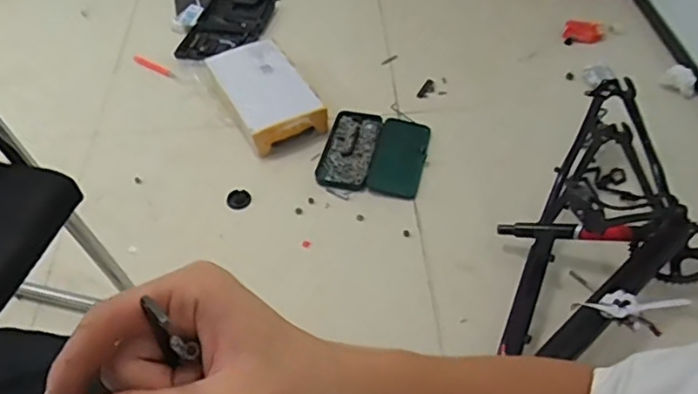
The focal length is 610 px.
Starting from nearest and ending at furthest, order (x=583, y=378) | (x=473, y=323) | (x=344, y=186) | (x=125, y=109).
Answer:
(x=583, y=378) < (x=473, y=323) < (x=344, y=186) < (x=125, y=109)

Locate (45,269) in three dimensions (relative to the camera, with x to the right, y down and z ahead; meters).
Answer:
(-0.637, 0.153, 1.279)

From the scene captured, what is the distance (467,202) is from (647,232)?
38.5cm

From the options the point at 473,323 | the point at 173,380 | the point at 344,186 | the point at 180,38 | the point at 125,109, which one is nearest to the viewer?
the point at 173,380

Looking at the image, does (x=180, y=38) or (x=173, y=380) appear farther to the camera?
(x=180, y=38)

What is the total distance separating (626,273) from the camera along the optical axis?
120.3 centimetres

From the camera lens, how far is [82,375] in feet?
0.776

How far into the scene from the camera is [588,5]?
1.874m

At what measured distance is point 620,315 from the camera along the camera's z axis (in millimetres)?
1022

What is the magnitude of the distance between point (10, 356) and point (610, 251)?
1053mm

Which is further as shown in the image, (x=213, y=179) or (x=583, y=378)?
(x=213, y=179)

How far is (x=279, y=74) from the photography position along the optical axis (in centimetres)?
162.4

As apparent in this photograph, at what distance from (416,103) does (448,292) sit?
58.7cm

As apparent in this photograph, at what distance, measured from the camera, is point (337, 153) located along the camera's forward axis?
1.505 m

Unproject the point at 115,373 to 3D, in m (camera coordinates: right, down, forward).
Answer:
(-0.096, 0.072, 0.250)

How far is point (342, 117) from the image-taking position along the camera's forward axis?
61.75 inches

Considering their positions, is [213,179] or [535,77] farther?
[535,77]

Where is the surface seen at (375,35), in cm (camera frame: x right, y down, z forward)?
(7.3, -44.5, 167.6)

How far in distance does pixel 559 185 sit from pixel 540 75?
0.431 meters

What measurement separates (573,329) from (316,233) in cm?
56.9

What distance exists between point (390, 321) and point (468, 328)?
0.518ft

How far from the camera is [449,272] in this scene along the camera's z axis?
4.221ft

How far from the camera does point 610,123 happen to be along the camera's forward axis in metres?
1.508
